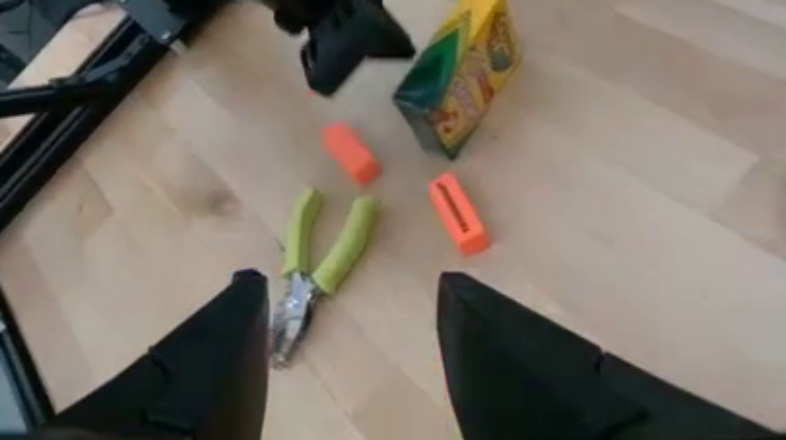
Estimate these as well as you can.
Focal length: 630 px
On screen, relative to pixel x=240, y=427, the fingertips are higher.
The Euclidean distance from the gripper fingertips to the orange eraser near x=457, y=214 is 323 mm.
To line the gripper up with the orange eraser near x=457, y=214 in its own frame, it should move 92 mm right and 104 mm down.
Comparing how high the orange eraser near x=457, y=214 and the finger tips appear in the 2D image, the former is higher.
